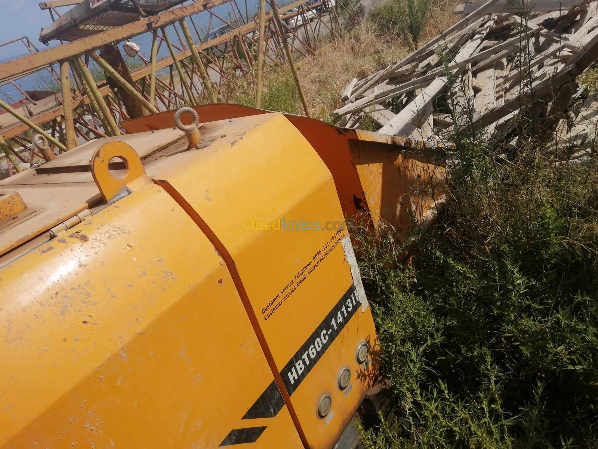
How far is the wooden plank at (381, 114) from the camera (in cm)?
488.3
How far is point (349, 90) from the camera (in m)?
6.234
